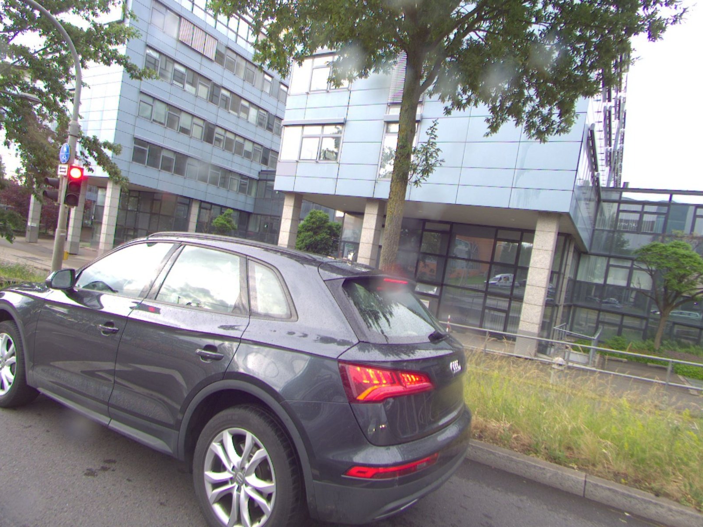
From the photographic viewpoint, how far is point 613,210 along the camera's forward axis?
28.6 meters

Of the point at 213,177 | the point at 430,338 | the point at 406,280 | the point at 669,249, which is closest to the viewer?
the point at 430,338

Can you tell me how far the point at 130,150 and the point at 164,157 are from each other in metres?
2.98

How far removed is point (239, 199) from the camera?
42.3 metres

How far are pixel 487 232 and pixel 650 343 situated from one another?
383 inches

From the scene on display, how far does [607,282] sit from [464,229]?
11.3 meters

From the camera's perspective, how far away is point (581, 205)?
18648 mm

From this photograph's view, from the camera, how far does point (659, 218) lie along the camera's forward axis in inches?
1076

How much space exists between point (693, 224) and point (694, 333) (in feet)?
28.9

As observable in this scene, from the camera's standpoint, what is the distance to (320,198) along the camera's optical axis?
2313 cm

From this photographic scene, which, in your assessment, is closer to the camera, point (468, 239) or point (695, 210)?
point (468, 239)

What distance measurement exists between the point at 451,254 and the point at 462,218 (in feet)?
9.67

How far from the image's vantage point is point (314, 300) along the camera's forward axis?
241 cm

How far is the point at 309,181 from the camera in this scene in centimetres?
2173

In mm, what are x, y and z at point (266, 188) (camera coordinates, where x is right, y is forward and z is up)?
(-8671, 43539, 7316)

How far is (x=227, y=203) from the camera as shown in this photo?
4104 centimetres

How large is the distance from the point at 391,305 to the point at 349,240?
2610cm

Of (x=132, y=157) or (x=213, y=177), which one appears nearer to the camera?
(x=132, y=157)

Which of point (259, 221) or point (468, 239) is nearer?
point (468, 239)

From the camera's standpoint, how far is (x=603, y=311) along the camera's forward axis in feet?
93.1

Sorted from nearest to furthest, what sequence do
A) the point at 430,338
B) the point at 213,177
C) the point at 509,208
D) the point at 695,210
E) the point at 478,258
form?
the point at 430,338 < the point at 509,208 < the point at 478,258 < the point at 695,210 < the point at 213,177

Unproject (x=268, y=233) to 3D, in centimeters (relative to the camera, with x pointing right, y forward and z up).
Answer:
(-832, 4300, 289)

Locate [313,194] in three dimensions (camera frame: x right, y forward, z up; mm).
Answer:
(-1953, 21923, 3363)
